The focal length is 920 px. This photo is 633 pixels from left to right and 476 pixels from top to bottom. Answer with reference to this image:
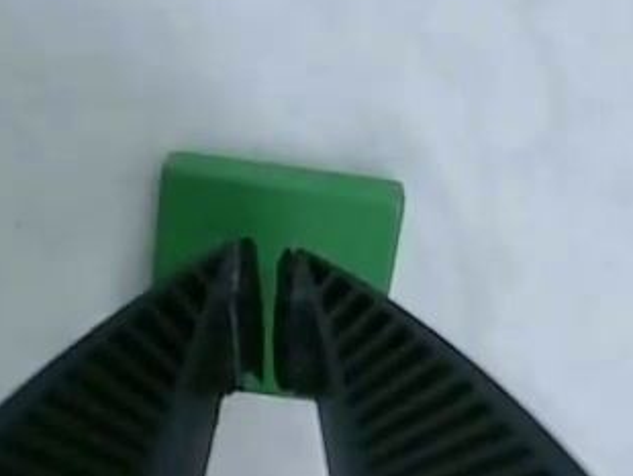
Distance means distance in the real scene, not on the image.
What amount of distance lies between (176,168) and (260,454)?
0.172ft

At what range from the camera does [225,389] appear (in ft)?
0.40

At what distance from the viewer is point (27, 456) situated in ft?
0.30

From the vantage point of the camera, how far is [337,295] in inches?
4.80

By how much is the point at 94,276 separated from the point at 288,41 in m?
0.05

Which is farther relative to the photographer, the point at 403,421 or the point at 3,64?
the point at 3,64

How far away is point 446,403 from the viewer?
10.1cm

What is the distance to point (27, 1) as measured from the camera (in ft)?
0.43

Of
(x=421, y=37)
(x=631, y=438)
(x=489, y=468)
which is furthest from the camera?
(x=631, y=438)

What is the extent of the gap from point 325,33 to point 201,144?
25mm

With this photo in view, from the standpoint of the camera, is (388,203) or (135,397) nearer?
(135,397)

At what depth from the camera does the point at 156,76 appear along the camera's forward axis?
13.6 centimetres

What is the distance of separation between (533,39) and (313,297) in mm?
50

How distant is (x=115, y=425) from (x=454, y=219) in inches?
2.58

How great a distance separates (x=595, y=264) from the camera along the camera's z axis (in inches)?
5.65

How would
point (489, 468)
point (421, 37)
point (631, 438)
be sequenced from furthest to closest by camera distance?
1. point (631, 438)
2. point (421, 37)
3. point (489, 468)

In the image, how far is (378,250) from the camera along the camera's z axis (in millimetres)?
137

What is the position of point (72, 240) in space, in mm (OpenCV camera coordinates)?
(-38, 0, 145)

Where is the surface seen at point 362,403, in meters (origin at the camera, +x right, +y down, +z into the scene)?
(0.005, 0.018, 0.102)

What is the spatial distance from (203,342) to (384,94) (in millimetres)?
48

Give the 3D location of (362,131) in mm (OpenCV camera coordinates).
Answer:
(7, -16, 138)

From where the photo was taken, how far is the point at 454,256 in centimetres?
14.4

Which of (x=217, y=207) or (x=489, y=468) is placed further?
(x=217, y=207)
